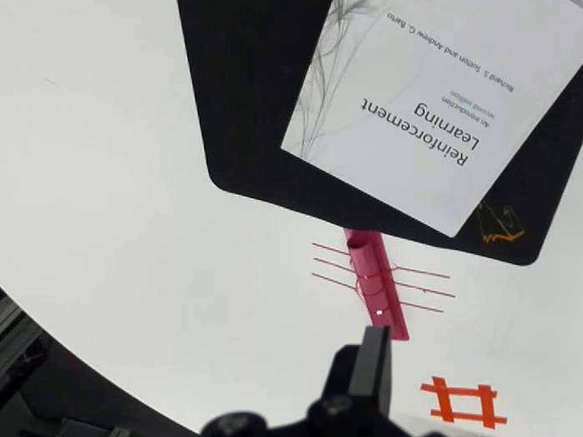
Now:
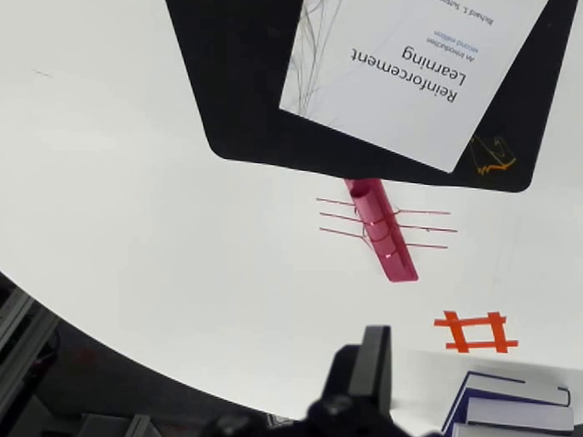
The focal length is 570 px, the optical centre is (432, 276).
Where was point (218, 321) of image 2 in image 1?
[198, 353]
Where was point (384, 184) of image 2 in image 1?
[384, 238]
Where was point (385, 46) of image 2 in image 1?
[397, 99]
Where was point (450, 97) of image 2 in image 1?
[461, 160]
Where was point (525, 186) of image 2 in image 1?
[532, 260]
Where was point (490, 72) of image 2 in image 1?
[505, 139]
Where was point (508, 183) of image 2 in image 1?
[513, 255]
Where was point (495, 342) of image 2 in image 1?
[483, 416]
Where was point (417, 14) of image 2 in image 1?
[434, 71]
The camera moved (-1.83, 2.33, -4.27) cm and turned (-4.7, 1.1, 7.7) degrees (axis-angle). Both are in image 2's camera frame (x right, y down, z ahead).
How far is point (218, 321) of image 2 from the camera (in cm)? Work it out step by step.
Match in image 1: (198, 353)
Lens distortion: small
Without the rotation = (198, 353) rotated by (4.7, -1.1, -7.7) degrees = (197, 338)
Shift in x = 197 − 218 = -21 px
Pixels from centre = 197 − 432 = -235 px
Depth = (focal length × move right − pixels from centre × move ahead) ÷ shift = (570 × (-1.83) − (-235) × (-4.27)) ÷ (-21) = (-1043.1 − 1003.45) ÷ (-21) = -2046.55 ÷ (-21) = 97.5 cm
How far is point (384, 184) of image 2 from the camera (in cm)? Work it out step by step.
Match in image 1: (384, 238)
Lens distortion: small
Without the rotation = (384, 238) rotated by (4.7, -1.1, -7.7) degrees = (365, 198)
Shift in x = 365 − 384 = -19 px
Pixels from centre = 365 − 432 = -67 px
Depth = (focal length × move right − pixels from centre × move ahead) ÷ shift = (570 × (-1.83) − (-67) × (-4.27)) ÷ (-19) = (-1043.1 − 286.09) ÷ (-19) = -1329.19 ÷ (-19) = 70.0 cm
